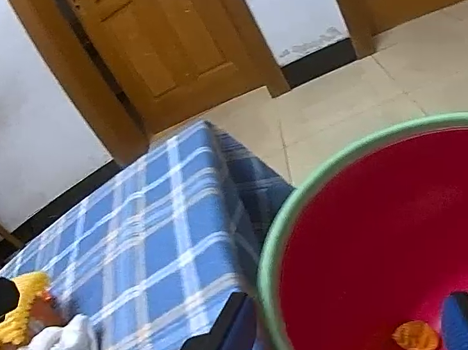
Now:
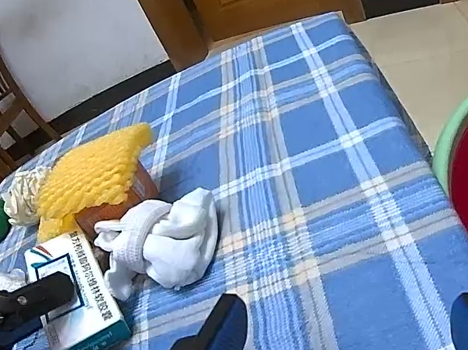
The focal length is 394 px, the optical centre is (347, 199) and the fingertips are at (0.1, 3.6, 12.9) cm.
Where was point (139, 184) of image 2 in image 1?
[35, 323]
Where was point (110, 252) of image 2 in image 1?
out of view
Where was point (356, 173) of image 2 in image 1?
[185, 289]
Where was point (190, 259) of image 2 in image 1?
out of view
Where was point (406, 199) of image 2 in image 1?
[212, 310]
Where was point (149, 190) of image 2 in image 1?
[49, 321]
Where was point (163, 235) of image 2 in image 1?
out of view
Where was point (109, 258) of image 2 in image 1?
out of view
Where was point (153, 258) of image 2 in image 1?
out of view
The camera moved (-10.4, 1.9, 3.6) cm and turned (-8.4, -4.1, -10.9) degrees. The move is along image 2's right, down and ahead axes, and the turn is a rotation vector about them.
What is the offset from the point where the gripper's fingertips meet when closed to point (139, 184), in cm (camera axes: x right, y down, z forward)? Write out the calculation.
In image 1: (35, 323)
Lens distortion: too large to triangulate
Estimated depth ≈ 22.7 cm
Right of the camera ≈ -13.3 cm
Down from the camera ≈ -1.0 cm
From the fingertips = (right, down, depth) - fingertips = (-13.3, -1.0, 22.7) - (0.1, 3.6, 12.9) = (-13.4, -4.6, 9.8) cm
Between the fingers? no
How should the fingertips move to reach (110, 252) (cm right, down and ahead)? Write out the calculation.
In image 1: out of view, so can't triangulate
Estimated depth ≈ 20.1 cm
Right of the camera ≈ -14.0 cm
Down from the camera ≈ 3.1 cm
From the fingertips = (right, down, depth) - fingertips = (-14.0, 3.1, 20.1) - (0.1, 3.6, 12.9) = (-14.1, -0.5, 7.2) cm
Between the fingers? no
